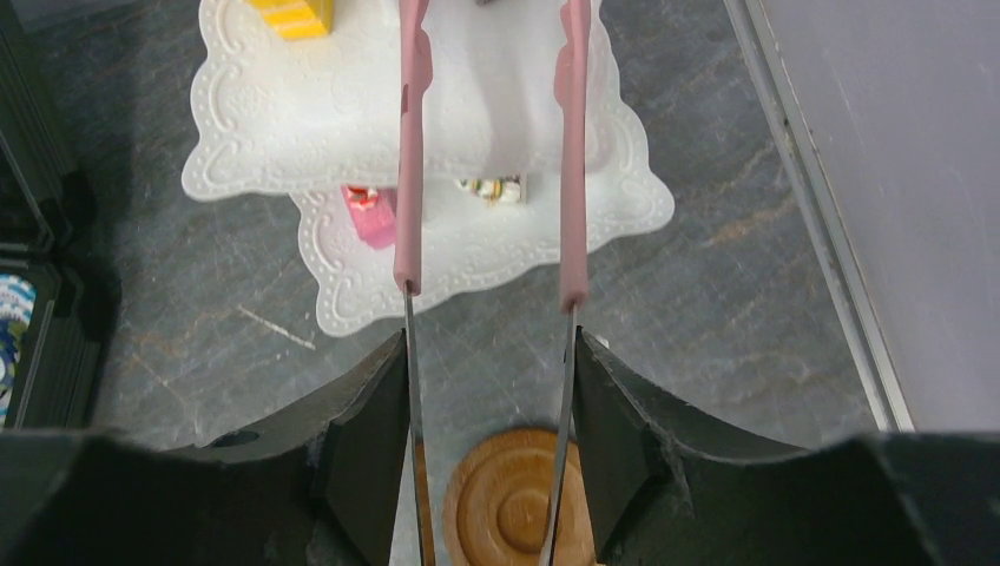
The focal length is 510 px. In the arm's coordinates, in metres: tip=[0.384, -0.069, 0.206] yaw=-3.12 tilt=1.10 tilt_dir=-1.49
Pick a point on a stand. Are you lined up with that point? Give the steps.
Stand: at (295, 130)
Where the gripper would land if lowered vertically: (530, 371)
Gap right in the picture ≈ -0.102 m
Gap up in the picture ≈ 0.107 m
Picture right, in the arm's axes = (cos(yaw), sin(yaw)) = (cos(-3.12), sin(-3.12)) = (-1.000, -0.022)
Picture up, in the arm's axes = (-sin(yaw), cos(yaw)) = (0.022, -1.000)
Move = gap right · picture right + gap up · picture up = -0.102 · (-1.000, -0.022) + 0.107 · (0.022, -1.000) = (0.104, -0.105) m
Goal = tip + move = (0.384, -0.069) + (0.104, -0.105) = (0.488, -0.174) m
Length of the move = √(0.104² + (-0.105)²) = 0.148 m
Lined up (within 0.02 m)? 0.148 ≥ 0.02, so no
